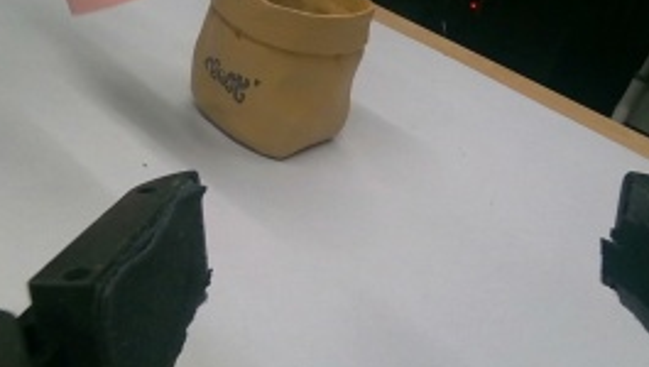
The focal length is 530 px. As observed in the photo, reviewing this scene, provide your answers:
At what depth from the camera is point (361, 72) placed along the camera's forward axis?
14.91 inches

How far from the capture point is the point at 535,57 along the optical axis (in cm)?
166.3

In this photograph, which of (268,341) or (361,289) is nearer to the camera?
(268,341)

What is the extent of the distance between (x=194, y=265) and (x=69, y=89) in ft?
0.75

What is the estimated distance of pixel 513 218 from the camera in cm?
26.8

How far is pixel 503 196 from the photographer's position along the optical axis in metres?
0.28

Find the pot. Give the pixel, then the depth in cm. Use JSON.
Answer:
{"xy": [277, 69], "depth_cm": 24.0}

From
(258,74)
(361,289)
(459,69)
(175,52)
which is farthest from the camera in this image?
(459,69)

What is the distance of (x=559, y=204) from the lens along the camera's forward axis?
289mm

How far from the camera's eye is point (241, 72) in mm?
247

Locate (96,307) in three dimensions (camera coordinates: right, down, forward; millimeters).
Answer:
(-26, 14, 64)

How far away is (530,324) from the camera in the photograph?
210 mm

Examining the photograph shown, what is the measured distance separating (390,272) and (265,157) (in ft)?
0.29

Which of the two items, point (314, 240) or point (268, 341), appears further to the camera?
point (314, 240)

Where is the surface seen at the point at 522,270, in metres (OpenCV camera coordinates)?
(0.090, 0.039, 0.236)

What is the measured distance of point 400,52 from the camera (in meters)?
0.42

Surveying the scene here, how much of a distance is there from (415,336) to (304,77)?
4.85 inches

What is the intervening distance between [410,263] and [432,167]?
8.3 cm
